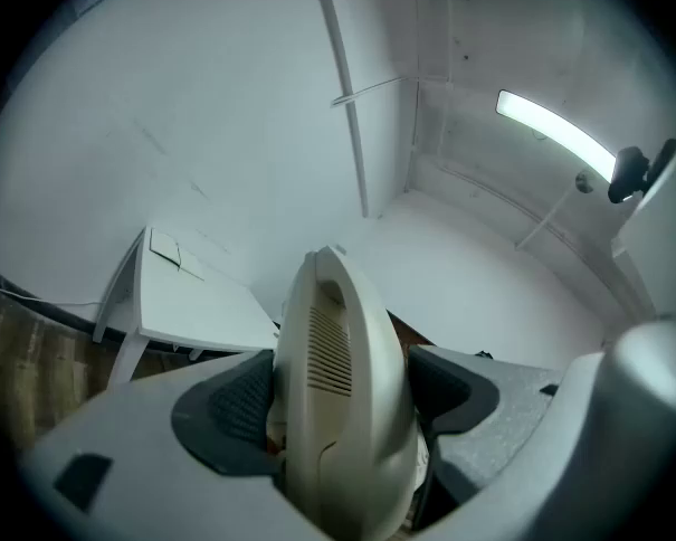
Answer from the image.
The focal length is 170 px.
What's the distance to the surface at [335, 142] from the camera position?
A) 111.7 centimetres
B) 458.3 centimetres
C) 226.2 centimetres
A
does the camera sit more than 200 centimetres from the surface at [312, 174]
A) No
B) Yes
A
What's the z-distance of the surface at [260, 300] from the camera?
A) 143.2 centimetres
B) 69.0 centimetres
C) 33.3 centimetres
A
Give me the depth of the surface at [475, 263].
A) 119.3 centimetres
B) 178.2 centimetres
B
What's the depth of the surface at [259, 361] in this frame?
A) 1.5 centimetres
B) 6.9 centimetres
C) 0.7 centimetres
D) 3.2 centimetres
B
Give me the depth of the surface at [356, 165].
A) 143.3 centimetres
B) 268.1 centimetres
A
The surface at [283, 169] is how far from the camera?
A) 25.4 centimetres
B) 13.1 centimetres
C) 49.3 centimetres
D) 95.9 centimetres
D
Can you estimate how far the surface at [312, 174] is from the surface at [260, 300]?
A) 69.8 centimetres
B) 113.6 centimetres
B
